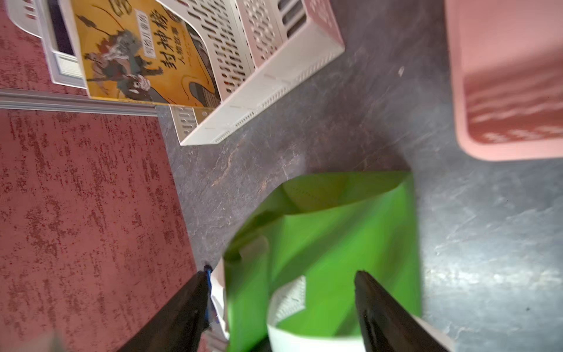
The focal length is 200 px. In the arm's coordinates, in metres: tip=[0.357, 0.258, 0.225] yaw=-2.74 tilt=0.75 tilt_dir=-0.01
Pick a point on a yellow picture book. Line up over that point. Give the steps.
Yellow picture book: pixel (141, 52)
Going straight down, the gripper lands at: (387, 190)
Gap right in the picture ≈ -0.246 m
Gap up in the picture ≈ 0.159 m
Picture right, in the arm's axes = (cos(yaw), sin(yaw)) = (cos(-2.74), sin(-2.74)) = (-0.920, -0.391)
Picture up, in the arm's axes = (-sin(yaw), cos(yaw)) = (0.391, -0.920)
Move = gap right × picture right + gap up × picture up = -0.246 × (-0.920, -0.391) + 0.159 × (0.391, -0.920) = (0.288, -0.050) m
Goal = tip + move = (0.357, 0.258) + (0.288, -0.050) = (0.645, 0.208) m
Distance to move = √(0.288² + (-0.050)²) = 0.292 m
Lined up to begin with (within 0.02 m)? 0.292 ≥ 0.02, so no
